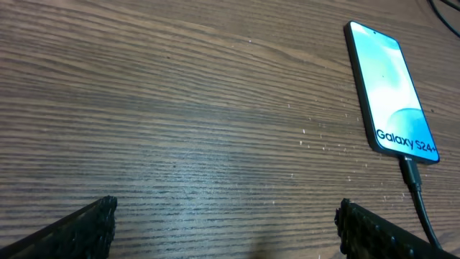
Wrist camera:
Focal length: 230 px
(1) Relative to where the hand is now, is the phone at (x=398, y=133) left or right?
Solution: Right.
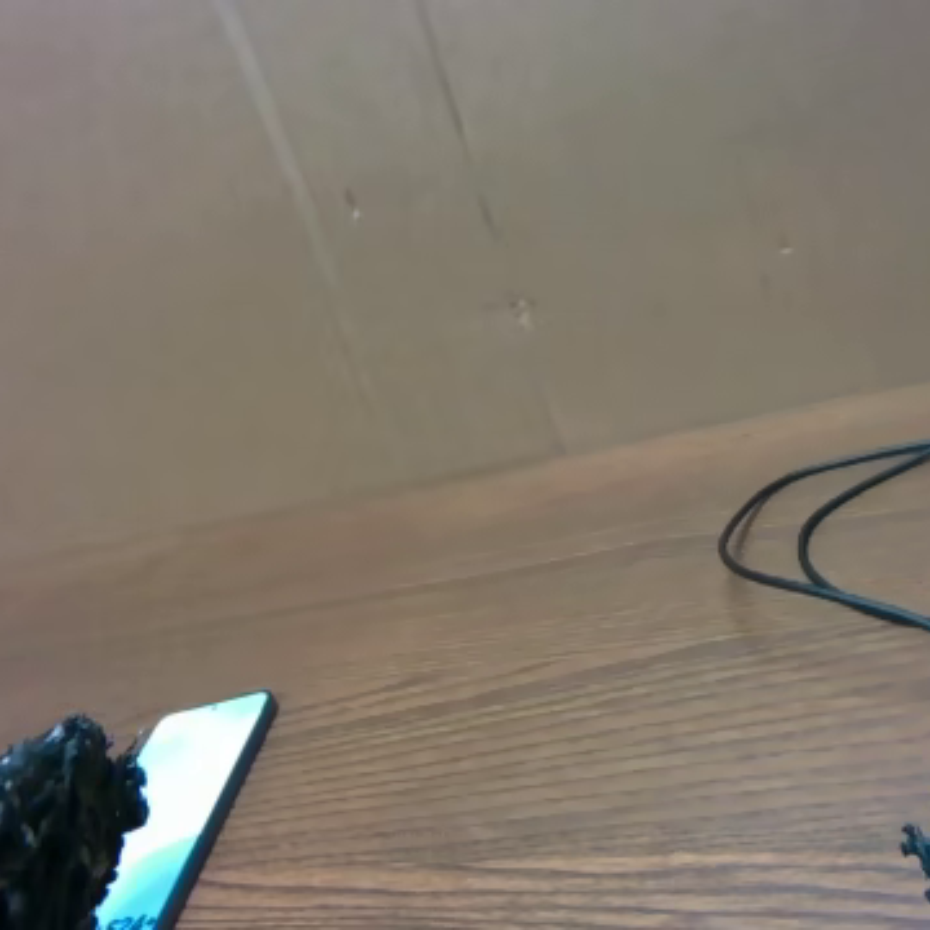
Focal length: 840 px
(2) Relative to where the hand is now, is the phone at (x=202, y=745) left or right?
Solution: Left.
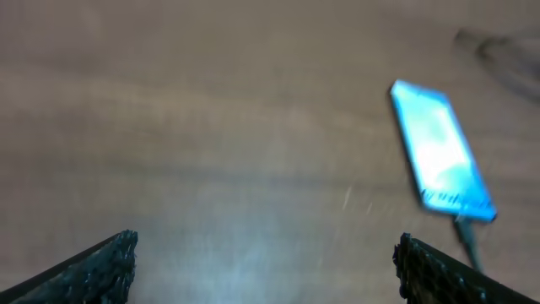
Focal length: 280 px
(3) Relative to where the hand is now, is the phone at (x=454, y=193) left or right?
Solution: Right.
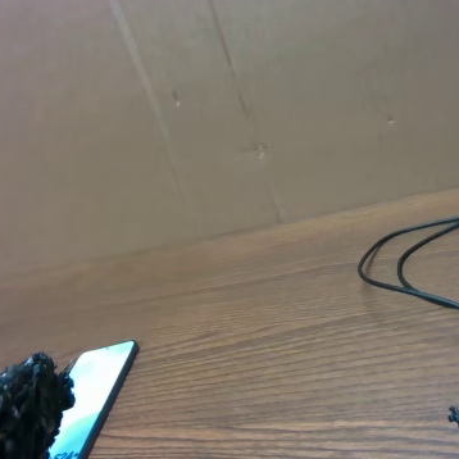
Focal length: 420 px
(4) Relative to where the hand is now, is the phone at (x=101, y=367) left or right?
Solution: Left.
